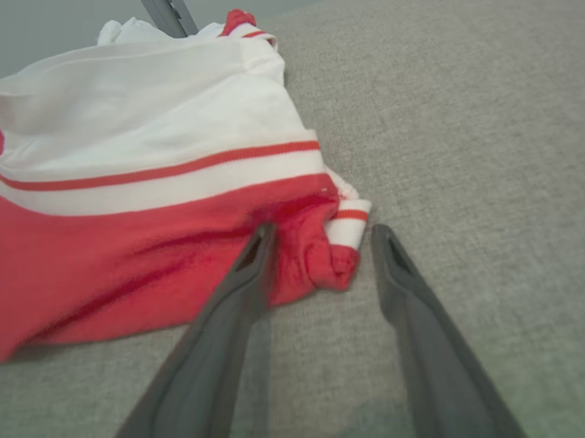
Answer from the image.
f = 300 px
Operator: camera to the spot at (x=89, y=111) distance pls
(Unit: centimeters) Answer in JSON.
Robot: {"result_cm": 14.2}
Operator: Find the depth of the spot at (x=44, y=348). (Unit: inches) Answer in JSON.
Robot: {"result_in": 4.4}
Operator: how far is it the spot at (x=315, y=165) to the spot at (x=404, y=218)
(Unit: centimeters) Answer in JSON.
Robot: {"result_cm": 3.5}
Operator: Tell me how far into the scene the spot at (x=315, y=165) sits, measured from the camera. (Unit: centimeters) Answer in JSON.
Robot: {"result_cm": 9.9}
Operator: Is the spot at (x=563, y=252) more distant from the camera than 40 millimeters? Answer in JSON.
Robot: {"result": true}
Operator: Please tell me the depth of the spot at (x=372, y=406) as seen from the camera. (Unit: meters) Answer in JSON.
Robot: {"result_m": 0.070}
